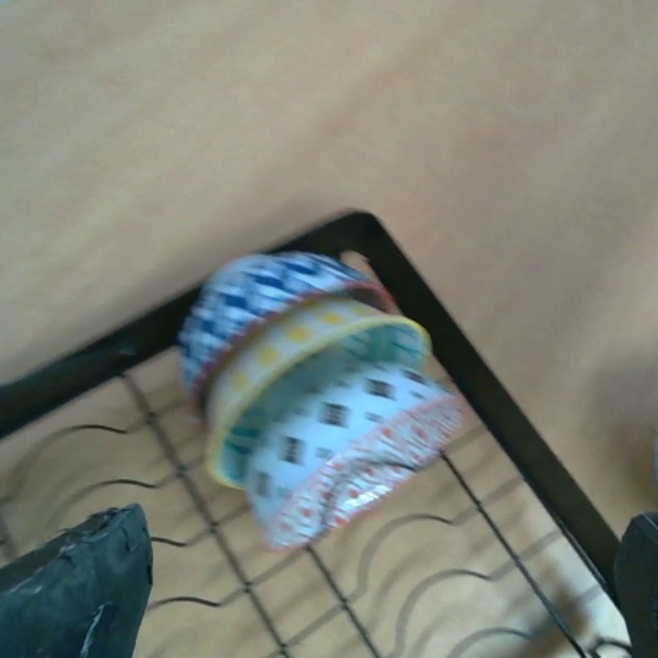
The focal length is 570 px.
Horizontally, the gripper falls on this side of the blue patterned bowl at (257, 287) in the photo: right
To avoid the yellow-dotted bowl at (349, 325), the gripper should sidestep right.
